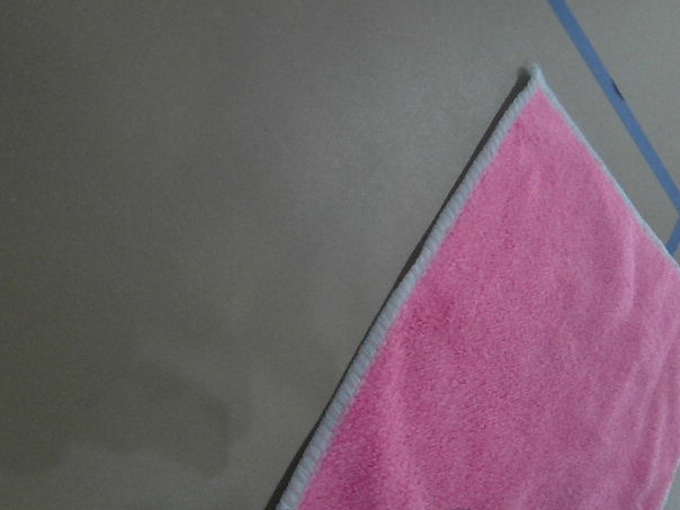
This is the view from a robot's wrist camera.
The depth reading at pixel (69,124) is 15.6 centimetres.
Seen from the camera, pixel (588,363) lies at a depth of 27.5 centimetres.
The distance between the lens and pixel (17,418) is 15.3 centimetres.
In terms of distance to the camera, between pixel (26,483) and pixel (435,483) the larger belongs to pixel (435,483).
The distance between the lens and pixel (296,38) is 19.0 centimetres.
